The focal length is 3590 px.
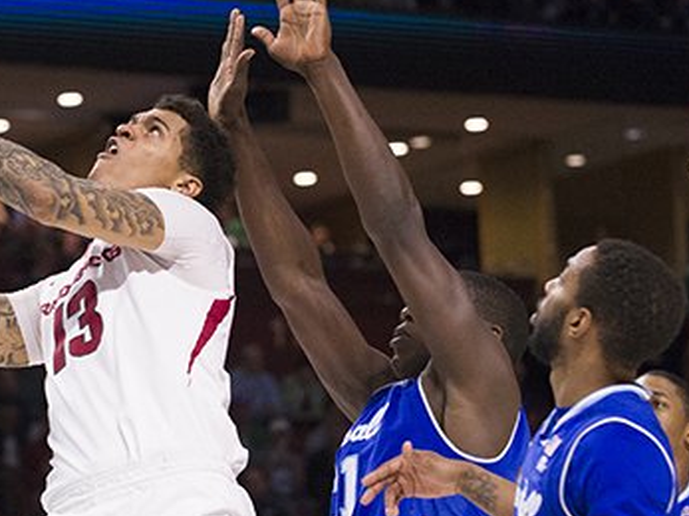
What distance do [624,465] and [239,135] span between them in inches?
131

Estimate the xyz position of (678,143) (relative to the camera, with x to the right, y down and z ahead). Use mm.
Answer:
(2898, -992, 31206)

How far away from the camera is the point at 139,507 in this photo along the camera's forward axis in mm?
7006

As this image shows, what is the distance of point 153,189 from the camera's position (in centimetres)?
753

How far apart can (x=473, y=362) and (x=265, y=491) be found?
13.4m

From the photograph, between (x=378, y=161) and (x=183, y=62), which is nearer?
(x=378, y=161)

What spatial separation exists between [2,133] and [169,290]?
67.2 feet

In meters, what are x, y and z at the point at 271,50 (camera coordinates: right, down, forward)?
(-0.16, -0.44, 7.57)

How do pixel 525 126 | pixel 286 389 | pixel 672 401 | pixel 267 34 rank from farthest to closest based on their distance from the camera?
pixel 525 126 → pixel 286 389 → pixel 672 401 → pixel 267 34

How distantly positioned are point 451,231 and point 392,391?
878 inches

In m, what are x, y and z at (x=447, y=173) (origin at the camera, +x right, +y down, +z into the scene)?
(0.89, -0.73, 30.89)

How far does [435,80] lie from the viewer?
25.2 meters

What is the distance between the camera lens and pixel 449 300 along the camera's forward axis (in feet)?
24.6

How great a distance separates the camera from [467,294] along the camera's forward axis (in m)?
7.74

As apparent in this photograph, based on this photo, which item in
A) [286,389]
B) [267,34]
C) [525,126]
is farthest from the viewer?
[525,126]

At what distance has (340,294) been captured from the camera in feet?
85.2

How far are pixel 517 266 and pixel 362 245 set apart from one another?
1.61 meters

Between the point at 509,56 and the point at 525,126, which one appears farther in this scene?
the point at 525,126

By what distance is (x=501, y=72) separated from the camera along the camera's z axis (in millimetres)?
25376

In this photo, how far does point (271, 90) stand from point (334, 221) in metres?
4.57

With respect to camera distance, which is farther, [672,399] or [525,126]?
[525,126]

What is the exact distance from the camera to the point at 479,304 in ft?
26.8

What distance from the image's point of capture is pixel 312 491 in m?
21.6
